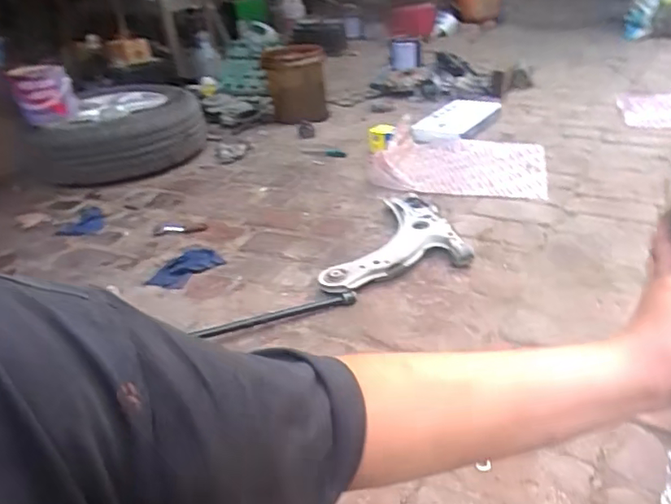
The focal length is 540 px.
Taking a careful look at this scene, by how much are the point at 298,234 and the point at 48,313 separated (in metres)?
1.253

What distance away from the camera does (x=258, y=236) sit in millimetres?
1465

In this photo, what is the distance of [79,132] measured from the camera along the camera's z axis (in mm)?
1916

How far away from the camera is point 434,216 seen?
138.5 cm

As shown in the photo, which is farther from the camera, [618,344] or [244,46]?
[244,46]

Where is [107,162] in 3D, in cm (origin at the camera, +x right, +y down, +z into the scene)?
(-73.4, -28.4, 194.2)

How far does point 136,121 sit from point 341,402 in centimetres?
173.7

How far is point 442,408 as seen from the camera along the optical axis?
36.8 cm

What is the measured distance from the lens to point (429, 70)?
2415 mm

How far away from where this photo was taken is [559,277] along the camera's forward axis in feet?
3.791

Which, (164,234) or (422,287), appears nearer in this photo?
(422,287)

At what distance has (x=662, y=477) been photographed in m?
0.700

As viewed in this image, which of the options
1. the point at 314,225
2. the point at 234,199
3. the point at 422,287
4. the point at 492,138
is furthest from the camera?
the point at 492,138

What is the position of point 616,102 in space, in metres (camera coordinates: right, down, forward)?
(1.080, -0.568, 2.025)

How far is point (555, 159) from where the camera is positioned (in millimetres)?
1721

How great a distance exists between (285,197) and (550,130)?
96.8 cm

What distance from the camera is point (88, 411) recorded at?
0.726ft

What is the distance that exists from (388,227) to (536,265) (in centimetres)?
41.1

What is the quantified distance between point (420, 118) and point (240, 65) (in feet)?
3.617

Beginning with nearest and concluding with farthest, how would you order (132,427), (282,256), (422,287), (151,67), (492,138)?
(132,427) → (422,287) → (282,256) → (492,138) → (151,67)

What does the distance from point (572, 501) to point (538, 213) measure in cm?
84.8

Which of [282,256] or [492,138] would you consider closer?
[282,256]

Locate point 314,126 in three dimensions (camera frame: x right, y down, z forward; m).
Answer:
(-0.065, -0.458, 2.107)
